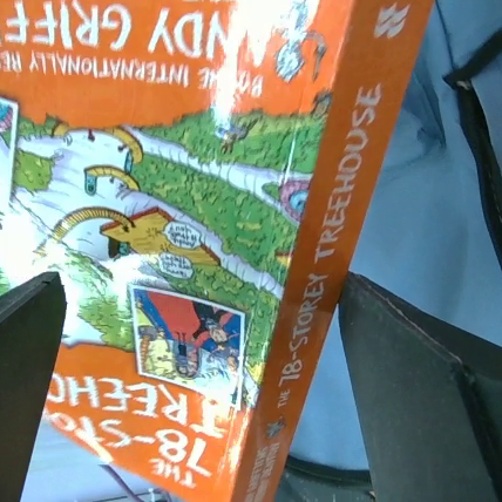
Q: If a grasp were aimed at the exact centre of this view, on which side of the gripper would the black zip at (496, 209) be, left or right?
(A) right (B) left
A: A
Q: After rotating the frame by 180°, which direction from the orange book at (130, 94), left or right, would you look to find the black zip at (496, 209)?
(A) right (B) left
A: B
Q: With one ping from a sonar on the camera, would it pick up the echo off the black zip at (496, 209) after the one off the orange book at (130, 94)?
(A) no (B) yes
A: B
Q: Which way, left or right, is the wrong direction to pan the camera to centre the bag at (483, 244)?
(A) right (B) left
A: B
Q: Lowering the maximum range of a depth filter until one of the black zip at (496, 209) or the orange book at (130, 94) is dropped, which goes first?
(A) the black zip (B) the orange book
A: A
